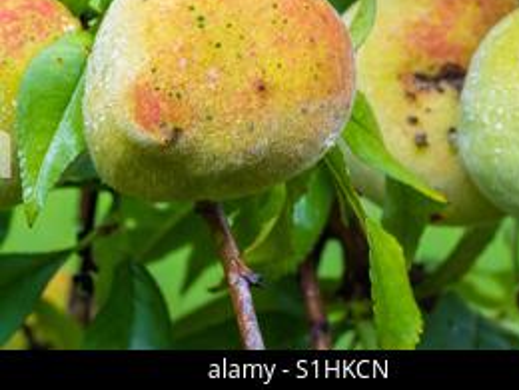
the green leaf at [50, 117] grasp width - 1.5 centimetres
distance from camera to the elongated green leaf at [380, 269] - 55.5 centimetres
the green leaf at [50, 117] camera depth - 53.2 centimetres
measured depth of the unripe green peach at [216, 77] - 50.6 centimetres
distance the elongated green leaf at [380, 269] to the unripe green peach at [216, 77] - 7.7 centimetres
